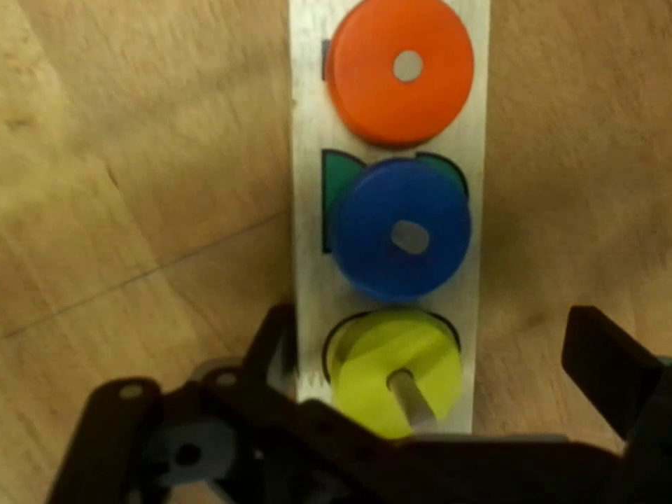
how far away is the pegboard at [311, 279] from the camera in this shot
15.5 centimeters.

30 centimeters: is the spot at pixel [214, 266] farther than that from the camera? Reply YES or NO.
NO.

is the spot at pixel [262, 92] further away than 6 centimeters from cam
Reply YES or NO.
YES.

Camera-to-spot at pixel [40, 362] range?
15.2 centimeters.

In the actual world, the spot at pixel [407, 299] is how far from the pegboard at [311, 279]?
2.9 centimeters.

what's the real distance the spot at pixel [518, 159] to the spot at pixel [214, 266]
10.1 centimeters.

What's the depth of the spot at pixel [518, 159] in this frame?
16.3 centimeters.

